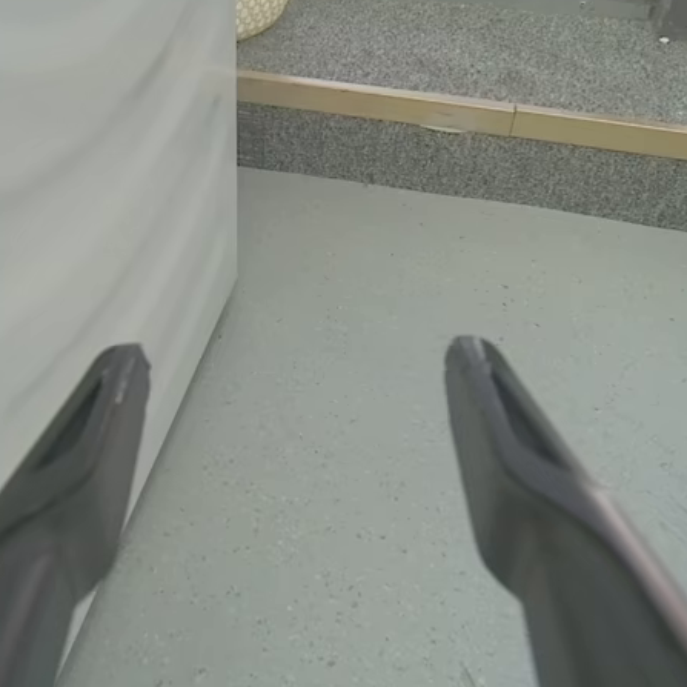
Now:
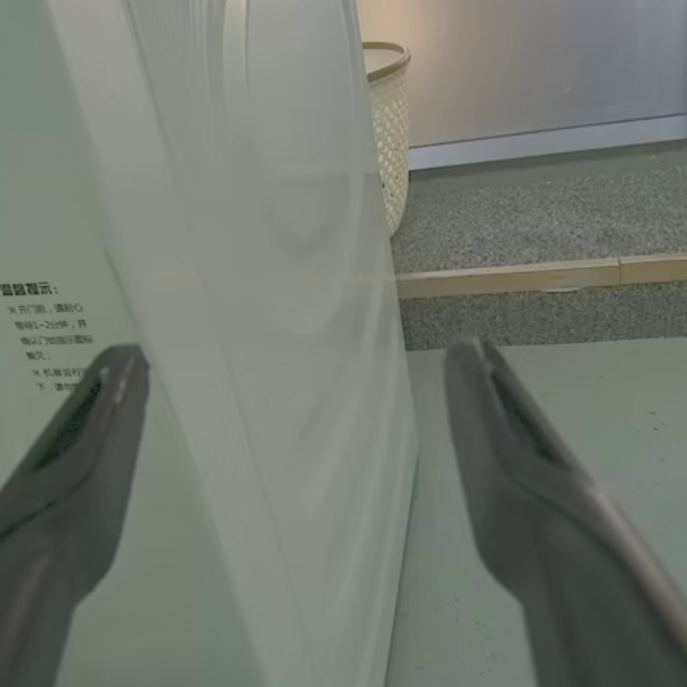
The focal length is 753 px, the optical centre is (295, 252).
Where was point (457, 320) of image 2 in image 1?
[319, 143]
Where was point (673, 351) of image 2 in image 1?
[545, 223]
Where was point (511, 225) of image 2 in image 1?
[405, 44]
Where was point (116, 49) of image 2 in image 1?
out of view
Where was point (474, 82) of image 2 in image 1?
out of view
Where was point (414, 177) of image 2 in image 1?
out of view
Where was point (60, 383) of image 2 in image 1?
out of view
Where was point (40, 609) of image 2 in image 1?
on the gripper
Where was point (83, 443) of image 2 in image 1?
on the gripper
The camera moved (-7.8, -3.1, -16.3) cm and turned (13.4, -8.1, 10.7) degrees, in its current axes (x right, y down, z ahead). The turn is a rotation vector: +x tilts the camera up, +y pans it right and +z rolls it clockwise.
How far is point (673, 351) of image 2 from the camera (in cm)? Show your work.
Match in image 1: (545, 223)
Lens distortion: small
With the camera's turn undone = (545, 223) rotated by (-13.4, 8.1, -10.7) degrees = (680, 344)
Parallax in x = 680 - 673 = 7 px, too small to triangulate
Depth ≈ 99.5 cm
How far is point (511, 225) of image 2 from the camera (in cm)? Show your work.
Match in image 1: (405, 44)
Lens distortion: small
With the camera's turn undone = (405, 44) rotated by (-13.4, 8.1, -10.7) degrees = (486, 195)
Parallax in y = 195 - 225 = -30 px
Pixels from centre = 195 - 252 = -57 px
Depth = (focal length × move down - pixels from centre × move ahead) / parallax = (753 × (-3.1) - (-57) × (-16.3)) / (-30) = (-2334.3 - 929.1) / (-30) = -3263.4 / (-30) = 108.8 cm
